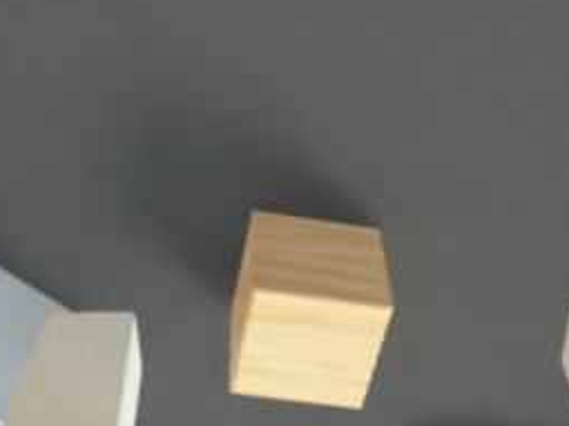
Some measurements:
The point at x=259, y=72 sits 0.17 meters from the camera.
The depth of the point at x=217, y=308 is 0.19 meters.
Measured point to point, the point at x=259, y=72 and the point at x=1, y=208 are 0.05 meters apart.
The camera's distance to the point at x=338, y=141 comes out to 0.17 meters.
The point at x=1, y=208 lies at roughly 0.18 meters from the camera.
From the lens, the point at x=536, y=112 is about 0.17 meters away.
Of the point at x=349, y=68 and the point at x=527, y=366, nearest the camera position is the point at x=349, y=68.
